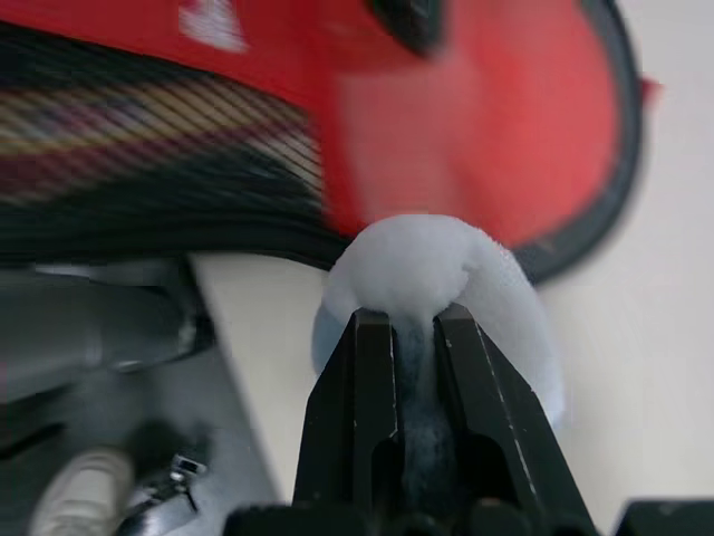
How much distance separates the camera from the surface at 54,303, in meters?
Approx. 0.329 meters
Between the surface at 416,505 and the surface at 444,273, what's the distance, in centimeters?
Approx. 4.6 centimeters
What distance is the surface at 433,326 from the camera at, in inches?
Approx. 3.4 inches
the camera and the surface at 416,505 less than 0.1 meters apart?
Yes
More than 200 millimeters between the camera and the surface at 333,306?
No
